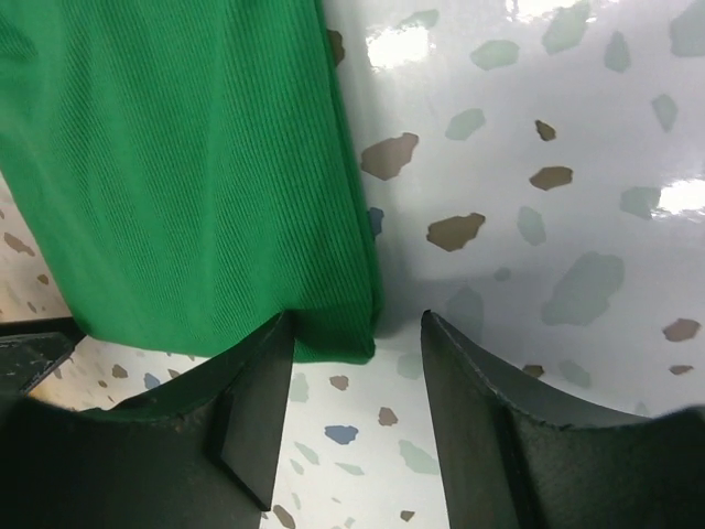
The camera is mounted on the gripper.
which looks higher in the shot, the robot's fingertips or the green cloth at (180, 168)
the green cloth at (180, 168)
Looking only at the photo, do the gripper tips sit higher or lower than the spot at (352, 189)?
lower
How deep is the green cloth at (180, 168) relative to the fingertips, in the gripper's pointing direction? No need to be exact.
4 centimetres
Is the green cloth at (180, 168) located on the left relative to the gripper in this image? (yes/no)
yes
